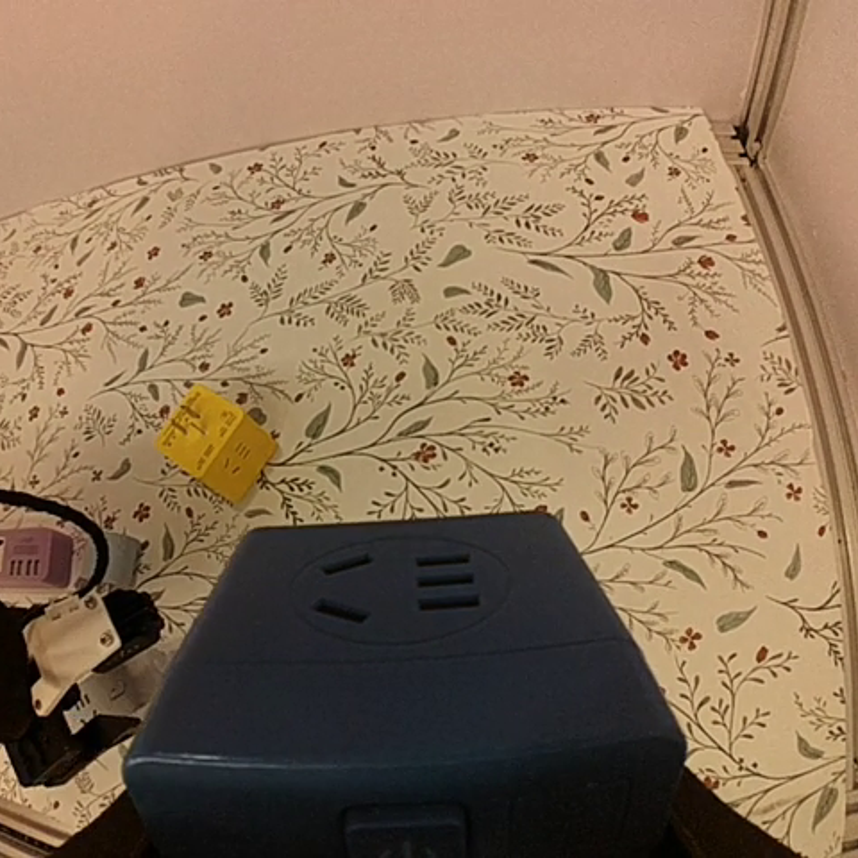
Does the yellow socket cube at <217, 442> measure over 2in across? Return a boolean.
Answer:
true
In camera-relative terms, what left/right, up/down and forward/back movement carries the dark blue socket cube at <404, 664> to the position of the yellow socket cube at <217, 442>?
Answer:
5.3in left, then 0.6in up, then 13.9in forward
